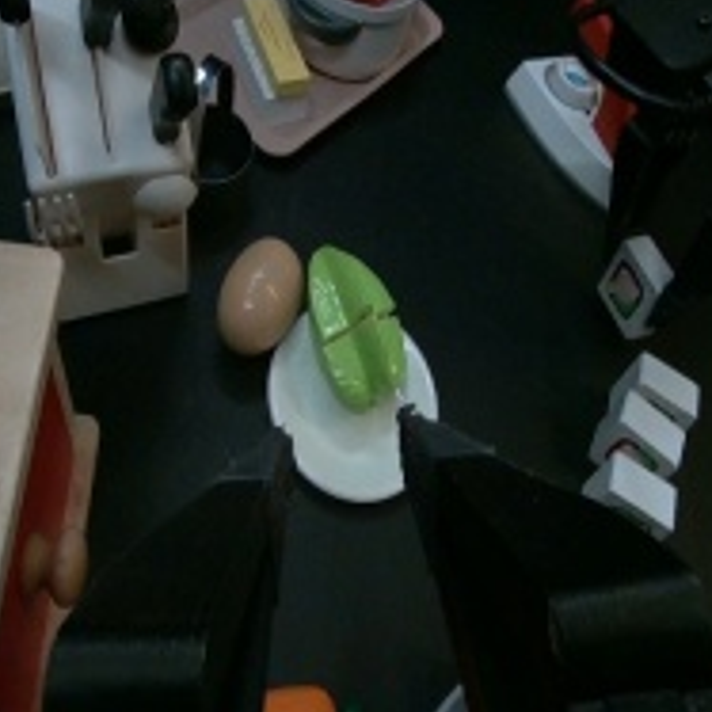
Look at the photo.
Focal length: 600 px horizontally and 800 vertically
What's the distance to the egg at [257, 295] from the camera position?
about 35.1 centimetres
Let me check the distance from the green slice at [356, 340] to the egg at [257, 295].
about 6.2 centimetres
How far is the green slice at [356, 340] from where the picture was taken?
about 35.6 centimetres
